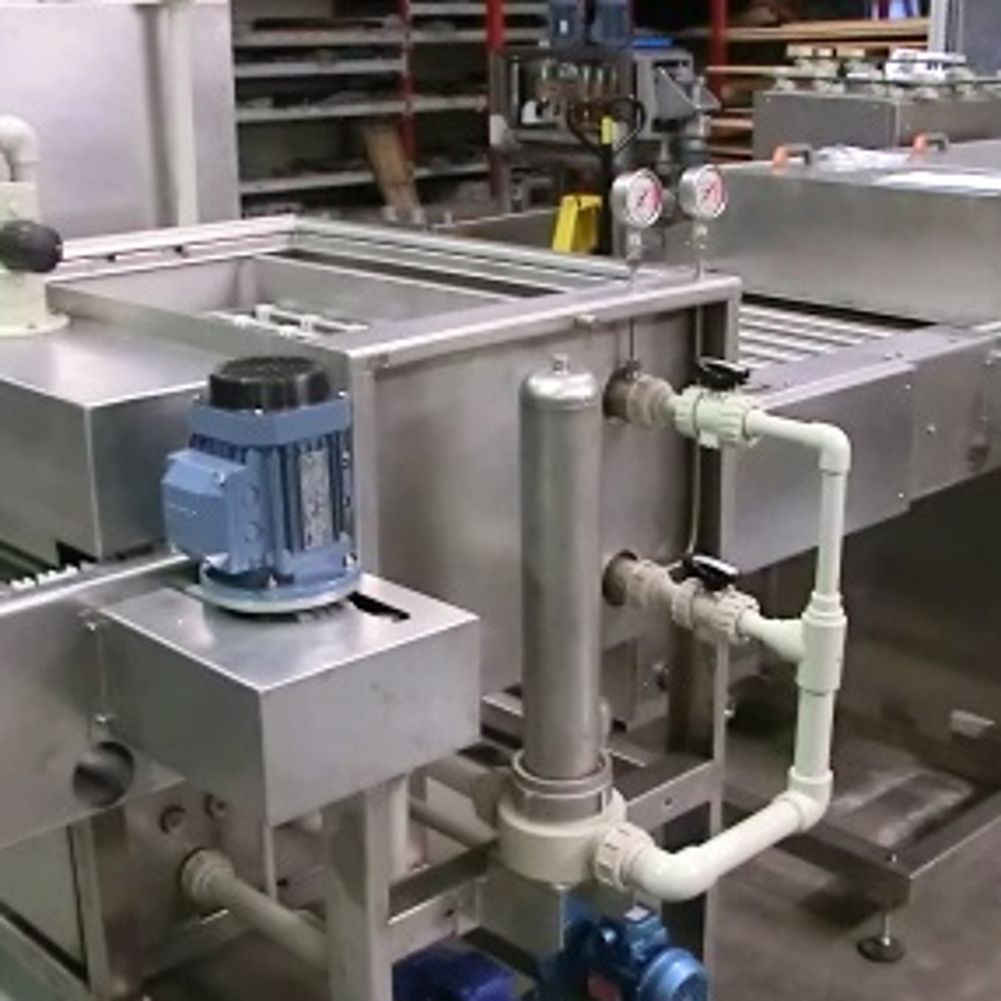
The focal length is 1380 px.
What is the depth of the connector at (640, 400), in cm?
174.5
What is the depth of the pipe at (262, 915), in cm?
225.3
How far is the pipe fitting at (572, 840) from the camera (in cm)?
165.4
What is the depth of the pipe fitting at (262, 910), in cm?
225.3
